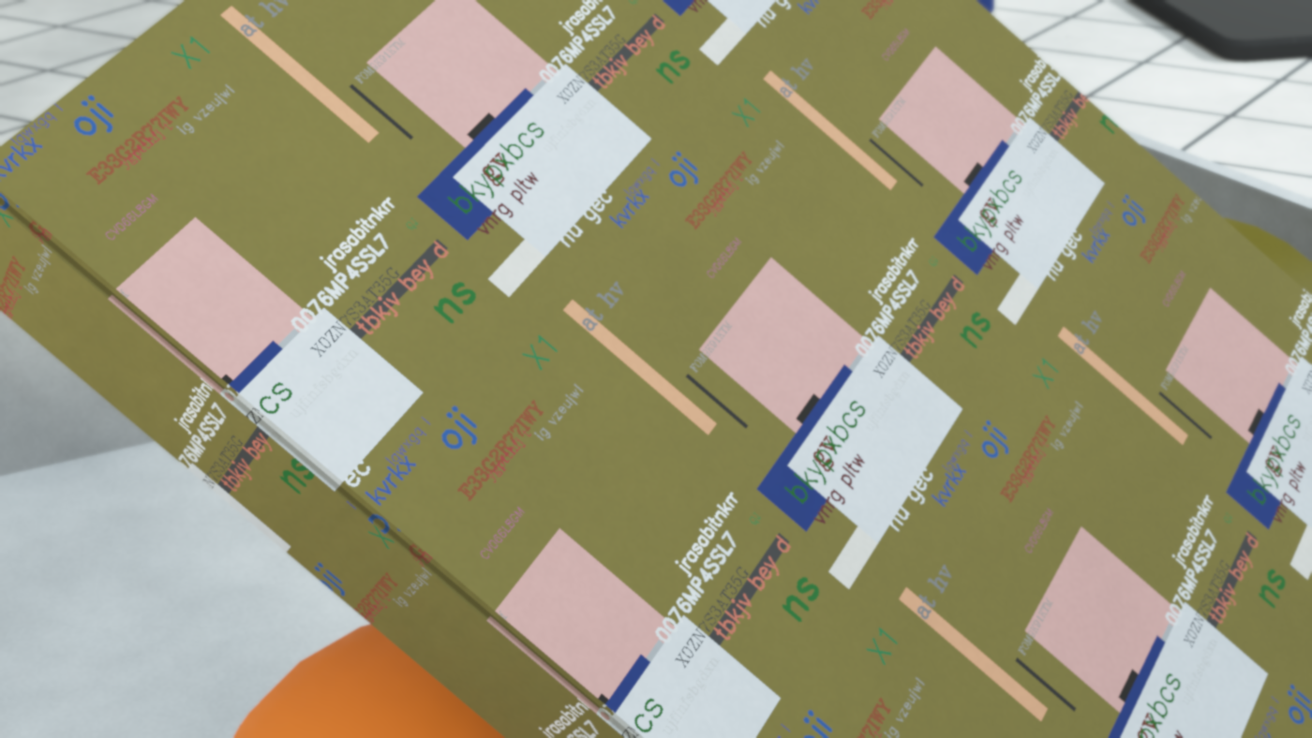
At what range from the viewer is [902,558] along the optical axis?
0.260 metres

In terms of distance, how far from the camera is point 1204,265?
0.313m

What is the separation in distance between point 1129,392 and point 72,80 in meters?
0.609

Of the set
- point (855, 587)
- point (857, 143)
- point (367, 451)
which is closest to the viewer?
point (367, 451)

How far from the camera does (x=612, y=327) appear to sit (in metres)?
0.257

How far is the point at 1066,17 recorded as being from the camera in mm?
864

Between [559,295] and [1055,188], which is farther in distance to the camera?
[1055,188]

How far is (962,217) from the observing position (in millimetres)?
294

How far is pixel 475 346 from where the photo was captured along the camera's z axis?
0.246 metres

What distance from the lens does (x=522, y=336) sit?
25.0cm

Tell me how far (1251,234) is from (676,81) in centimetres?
12.8

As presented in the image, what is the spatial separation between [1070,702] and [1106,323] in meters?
0.061

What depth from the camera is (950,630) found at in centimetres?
25.8

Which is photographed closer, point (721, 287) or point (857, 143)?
point (721, 287)

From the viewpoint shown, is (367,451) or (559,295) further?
(559,295)

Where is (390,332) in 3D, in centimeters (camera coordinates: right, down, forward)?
(-3.0, -0.4, 24.2)

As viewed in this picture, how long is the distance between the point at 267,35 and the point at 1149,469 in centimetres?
13.0

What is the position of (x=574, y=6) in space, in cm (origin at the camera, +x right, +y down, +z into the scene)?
(-1.1, -4.8, 27.9)

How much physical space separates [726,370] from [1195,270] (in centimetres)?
8.8

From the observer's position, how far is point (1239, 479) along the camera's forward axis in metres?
0.294

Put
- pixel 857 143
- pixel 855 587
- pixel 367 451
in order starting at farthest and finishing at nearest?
pixel 857 143 > pixel 855 587 > pixel 367 451

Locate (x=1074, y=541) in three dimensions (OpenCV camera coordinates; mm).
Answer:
(54, 23, 275)
